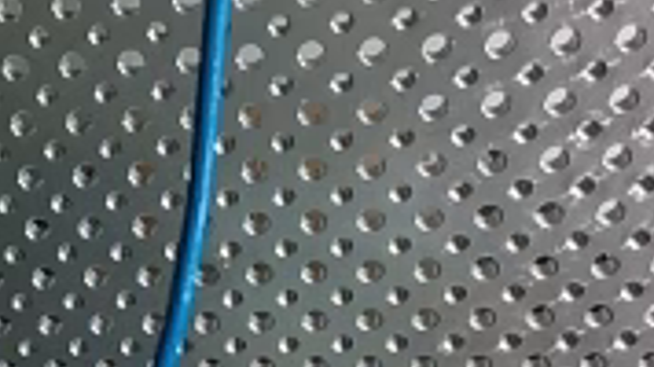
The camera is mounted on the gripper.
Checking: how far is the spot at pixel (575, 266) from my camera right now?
40.6 cm
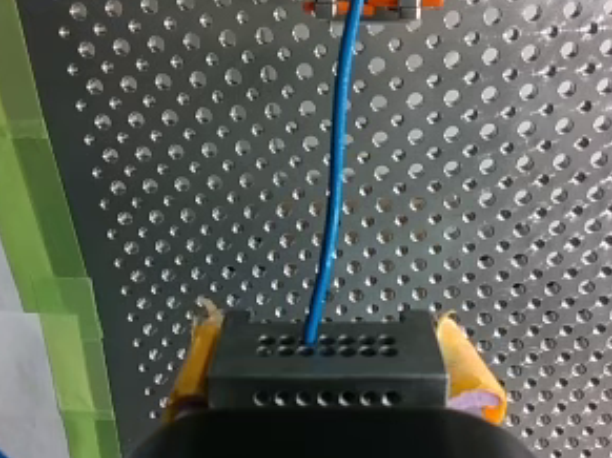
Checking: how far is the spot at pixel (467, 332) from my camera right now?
41.0 cm
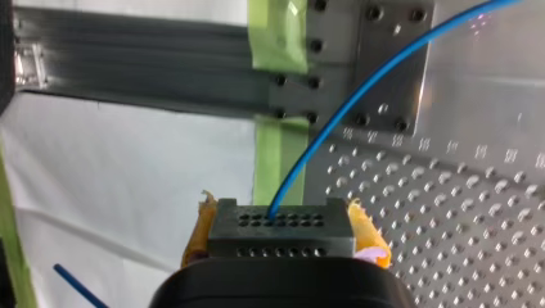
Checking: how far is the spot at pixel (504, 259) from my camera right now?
30.8 cm
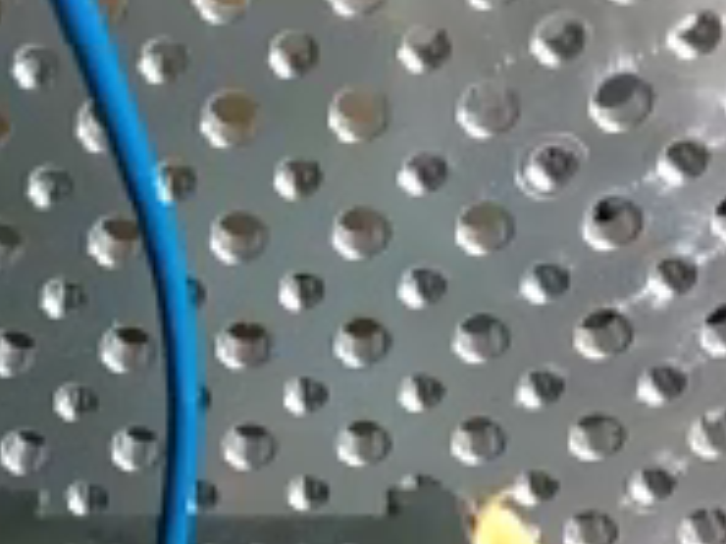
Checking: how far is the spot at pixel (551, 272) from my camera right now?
25.1 cm
